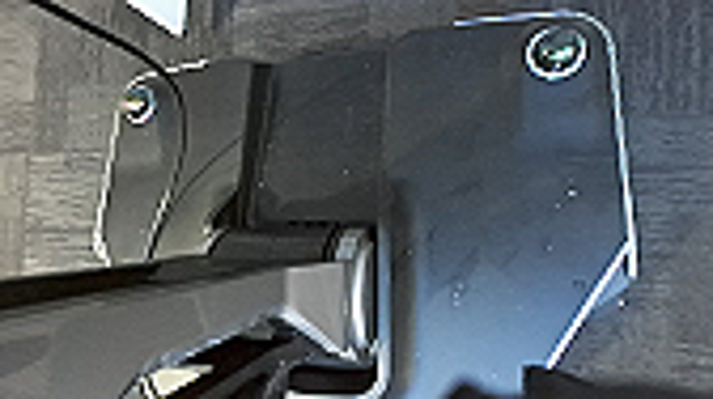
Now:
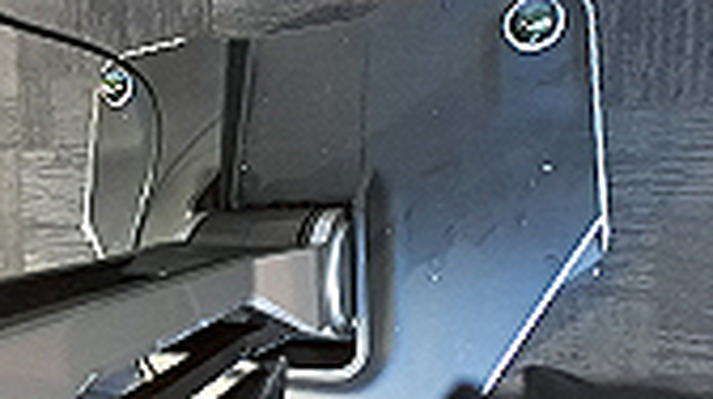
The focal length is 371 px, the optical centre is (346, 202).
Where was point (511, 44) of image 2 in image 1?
[533, 73]
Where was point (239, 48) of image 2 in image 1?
[263, 71]
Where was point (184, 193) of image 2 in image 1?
[201, 209]
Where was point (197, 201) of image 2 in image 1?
[214, 218]
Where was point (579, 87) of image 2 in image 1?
[600, 113]
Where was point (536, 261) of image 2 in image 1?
[563, 286]
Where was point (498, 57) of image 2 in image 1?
[520, 84]
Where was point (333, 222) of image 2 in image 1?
[358, 239]
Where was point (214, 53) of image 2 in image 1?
[238, 75]
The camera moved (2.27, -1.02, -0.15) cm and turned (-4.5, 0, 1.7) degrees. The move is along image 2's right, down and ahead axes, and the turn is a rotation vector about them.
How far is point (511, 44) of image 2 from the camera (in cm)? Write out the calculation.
In image 1: (533, 73)
Lens distortion: small
Corrected for the turn = (533, 73) rotated by (4.5, 0, -1.7) degrees = (534, 34)
Shift in x = 534 - 511 = 23 px
Pixels from centre = 534 - 346 = 188 px
Depth = (focal length * move right - pixels from centre * move ahead) / shift = (371 * 2.27 - 188 * (-0.15)) / 23 = (842.17 - (-28.2)) / 23 = 870.37 / 23 = 37.8 cm
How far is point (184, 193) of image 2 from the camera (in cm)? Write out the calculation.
In image 1: (201, 209)
Lens distortion: small
Corrected for the turn = (201, 209) rotated by (4.5, 0, -1.7) degrees = (201, 184)
Shift in x = 201 - 184 = 17 px
Pixels from centre = 201 - 346 = -145 px
Depth = (focal length * move right - pixels from centre * move ahead) / shift = (371 * 2.27 - (-145) * (-0.15)) / 17 = (842.17 - 21.75) / 17 = 820.42 / 17 = 48.3 cm
